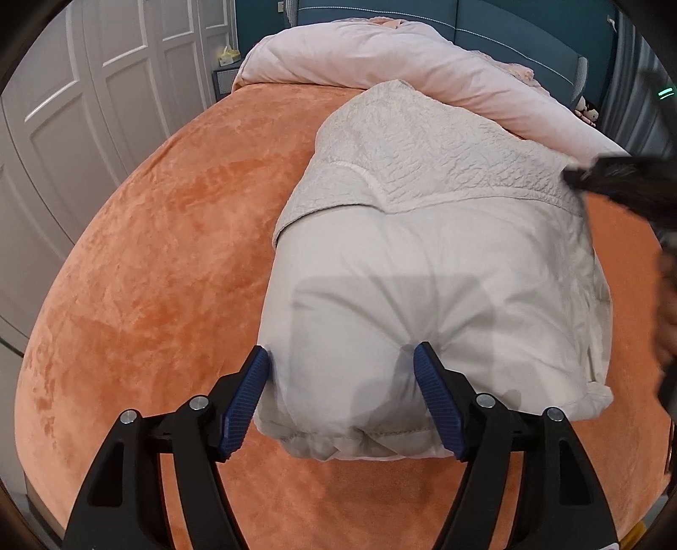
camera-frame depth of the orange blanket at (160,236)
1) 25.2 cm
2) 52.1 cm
1)
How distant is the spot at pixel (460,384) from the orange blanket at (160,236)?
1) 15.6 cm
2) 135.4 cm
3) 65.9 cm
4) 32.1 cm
4)
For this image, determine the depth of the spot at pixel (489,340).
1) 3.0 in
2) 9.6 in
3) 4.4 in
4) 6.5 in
3)
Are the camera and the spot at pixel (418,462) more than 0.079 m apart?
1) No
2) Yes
2)
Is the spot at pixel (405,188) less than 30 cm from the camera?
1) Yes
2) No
1)
